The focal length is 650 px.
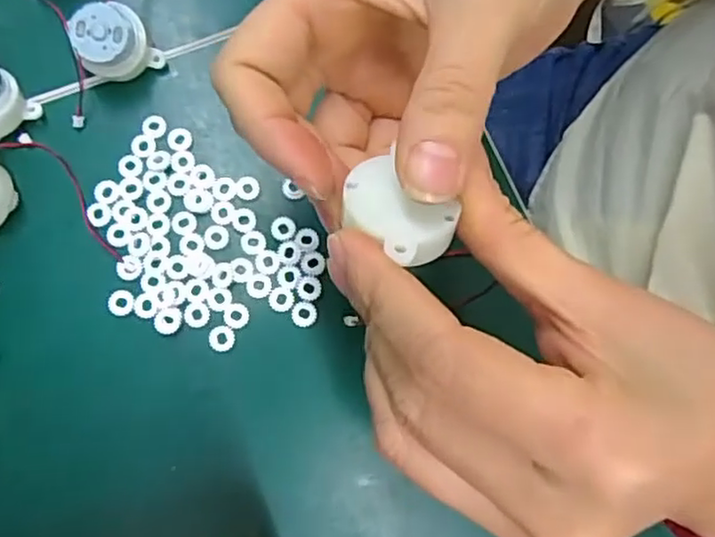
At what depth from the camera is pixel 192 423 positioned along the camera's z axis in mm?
268

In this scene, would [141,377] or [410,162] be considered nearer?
[410,162]

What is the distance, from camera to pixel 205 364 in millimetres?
270

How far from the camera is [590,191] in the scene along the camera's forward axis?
1.181 feet

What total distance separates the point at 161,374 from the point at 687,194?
244 mm

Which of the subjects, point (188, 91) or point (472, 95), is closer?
point (472, 95)

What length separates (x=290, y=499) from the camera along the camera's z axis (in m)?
0.268

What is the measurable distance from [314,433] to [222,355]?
0.050 m

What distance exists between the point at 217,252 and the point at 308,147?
4.46 inches

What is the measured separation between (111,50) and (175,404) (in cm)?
14.9

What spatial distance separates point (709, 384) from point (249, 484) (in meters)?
0.173

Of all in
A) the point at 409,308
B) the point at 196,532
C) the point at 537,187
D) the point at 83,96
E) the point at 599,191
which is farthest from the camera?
the point at 537,187

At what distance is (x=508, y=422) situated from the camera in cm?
14.9

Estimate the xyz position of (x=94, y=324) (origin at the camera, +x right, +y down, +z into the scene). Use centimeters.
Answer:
(-10.9, 2.3, 26.7)

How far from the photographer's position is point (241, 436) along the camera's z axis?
26.9cm

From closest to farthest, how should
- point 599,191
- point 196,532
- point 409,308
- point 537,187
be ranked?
1. point 409,308
2. point 196,532
3. point 599,191
4. point 537,187

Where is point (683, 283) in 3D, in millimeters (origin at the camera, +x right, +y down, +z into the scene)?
(142, 6, 295)

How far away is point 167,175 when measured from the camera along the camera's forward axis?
0.916 feet

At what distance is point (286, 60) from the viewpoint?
184 millimetres

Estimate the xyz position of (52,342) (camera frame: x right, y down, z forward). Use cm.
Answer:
(-12.6, 3.1, 26.4)

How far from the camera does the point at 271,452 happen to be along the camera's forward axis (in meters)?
0.270

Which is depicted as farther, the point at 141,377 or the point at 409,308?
the point at 141,377
